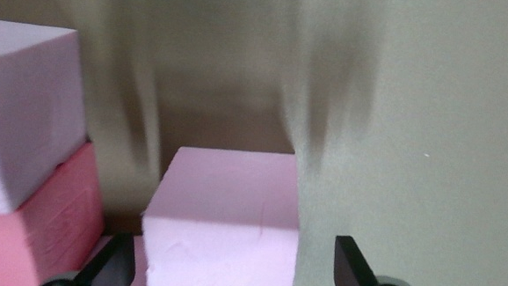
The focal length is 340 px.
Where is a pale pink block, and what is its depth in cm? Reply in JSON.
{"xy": [221, 248], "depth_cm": 13.1}
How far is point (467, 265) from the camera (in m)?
0.209
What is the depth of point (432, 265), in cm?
21.0
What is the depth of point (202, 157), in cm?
17.1
